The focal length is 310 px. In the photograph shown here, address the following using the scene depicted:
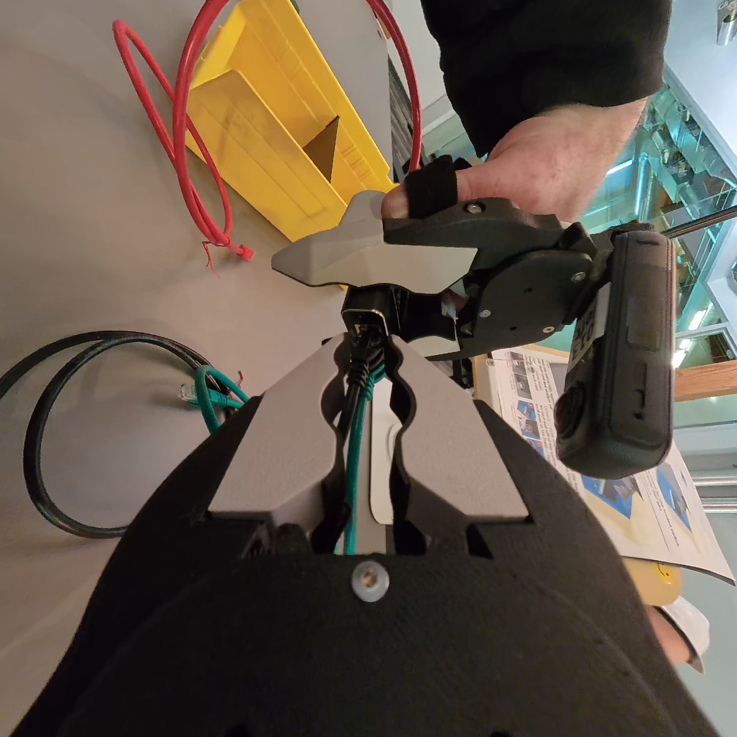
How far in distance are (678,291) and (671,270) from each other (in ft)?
18.547

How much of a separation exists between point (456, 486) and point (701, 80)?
15.294 ft

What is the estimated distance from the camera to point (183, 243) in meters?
0.287

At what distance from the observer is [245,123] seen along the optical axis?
28.8 centimetres

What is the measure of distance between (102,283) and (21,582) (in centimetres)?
18.7

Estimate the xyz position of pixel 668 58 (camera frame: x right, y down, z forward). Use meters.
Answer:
(2.844, -2.935, 2.928)

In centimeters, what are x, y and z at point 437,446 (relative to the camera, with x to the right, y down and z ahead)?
(1.8, 2.0, 7.9)

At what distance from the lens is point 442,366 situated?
1.735 m

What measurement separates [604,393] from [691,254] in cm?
529.5

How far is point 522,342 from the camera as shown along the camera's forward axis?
0.611ft

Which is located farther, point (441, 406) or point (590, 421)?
point (590, 421)

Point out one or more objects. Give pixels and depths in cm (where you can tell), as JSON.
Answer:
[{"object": "yellow bin", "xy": [255, 167], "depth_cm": 32.6}, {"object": "red cord", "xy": [179, 139]}]

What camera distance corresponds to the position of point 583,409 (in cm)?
11.9

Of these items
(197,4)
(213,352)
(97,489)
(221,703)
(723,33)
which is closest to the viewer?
(221,703)

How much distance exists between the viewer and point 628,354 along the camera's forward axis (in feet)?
0.381

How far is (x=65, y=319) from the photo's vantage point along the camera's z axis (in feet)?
0.669

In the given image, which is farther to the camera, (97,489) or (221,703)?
(97,489)

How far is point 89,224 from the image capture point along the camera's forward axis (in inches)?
8.98
